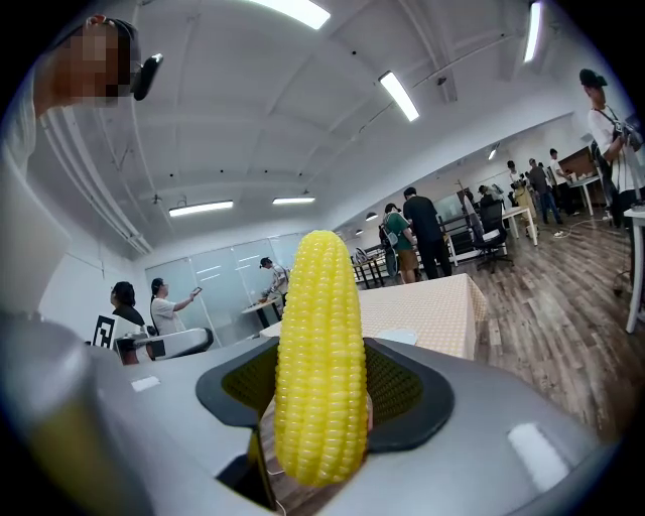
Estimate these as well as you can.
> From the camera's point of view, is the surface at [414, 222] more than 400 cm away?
No
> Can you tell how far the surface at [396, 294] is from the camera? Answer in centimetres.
About 87.3 cm
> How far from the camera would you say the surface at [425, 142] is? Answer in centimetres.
About 251.8 cm
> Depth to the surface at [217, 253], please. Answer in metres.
About 3.243 m
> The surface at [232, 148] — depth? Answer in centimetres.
About 223.5 cm
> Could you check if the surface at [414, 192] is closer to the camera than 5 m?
Yes
